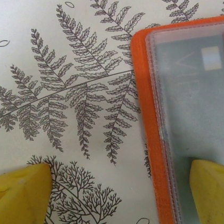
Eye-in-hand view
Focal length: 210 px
1. How far to go forward till I'm level with the orange card holder near [145, 101]?
Approx. 0.8 inches.
2. how far should the hand go to the side and up or down to be in front of the orange card holder near [145, 101]
Right: 0.5 inches, up: 1.0 inches.
